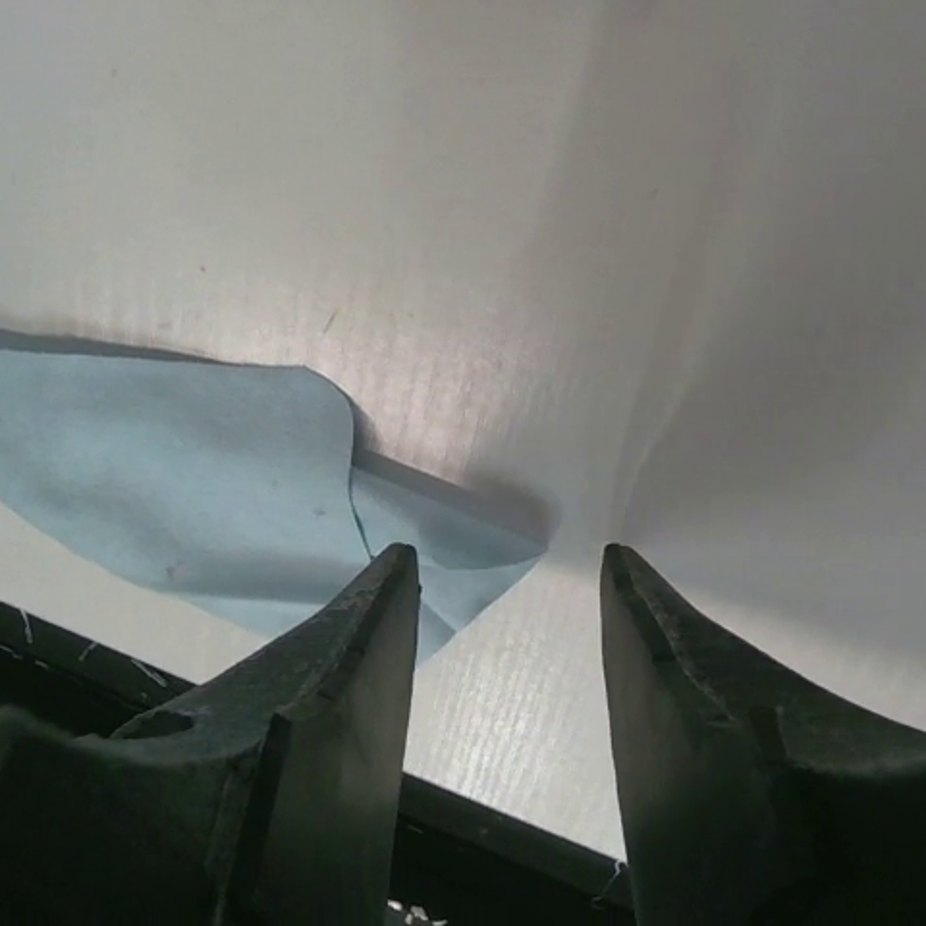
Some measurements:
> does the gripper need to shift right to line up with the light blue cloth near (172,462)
No.
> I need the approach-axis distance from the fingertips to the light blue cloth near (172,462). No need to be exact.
It's 3 centimetres.
